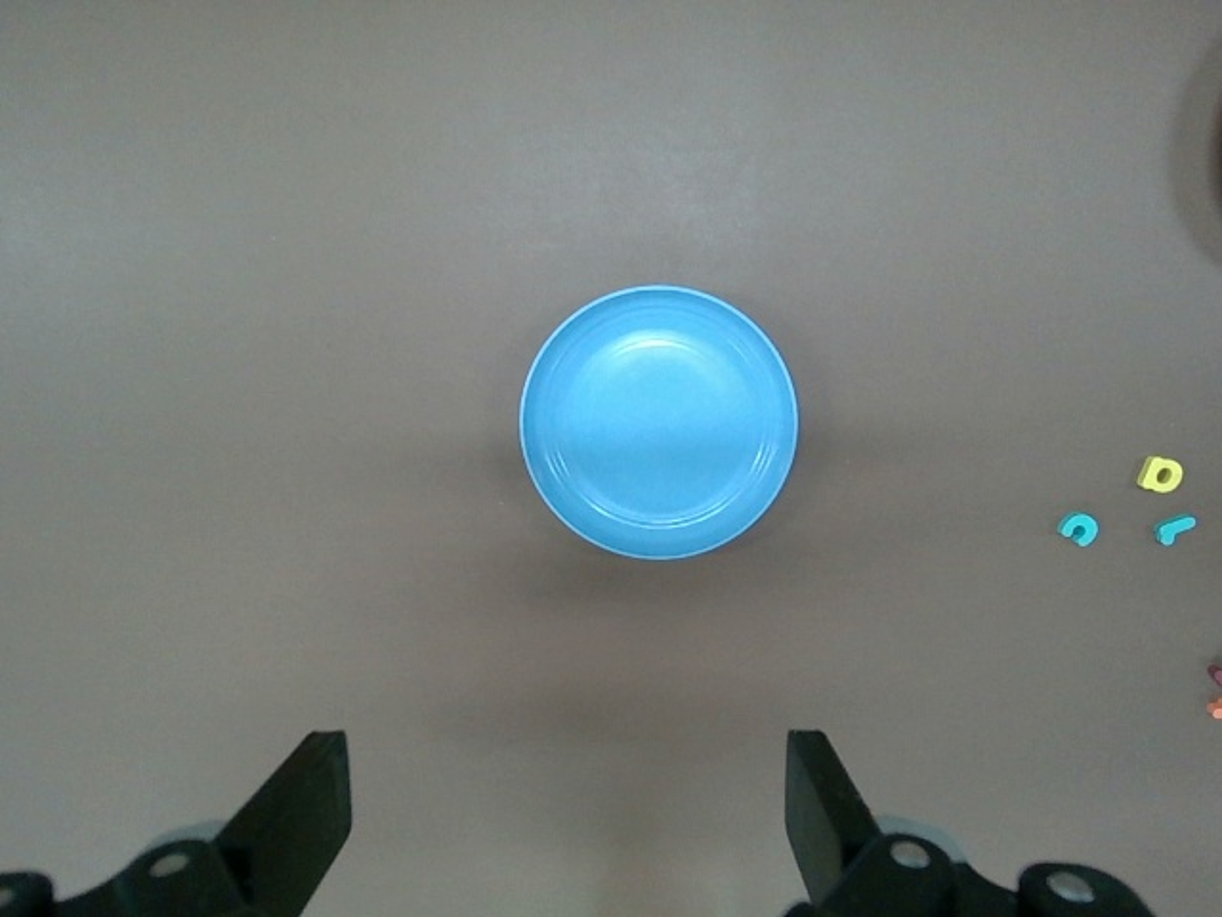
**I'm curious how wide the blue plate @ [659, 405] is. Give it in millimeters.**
About 197 mm

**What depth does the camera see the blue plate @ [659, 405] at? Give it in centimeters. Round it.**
About 54 cm

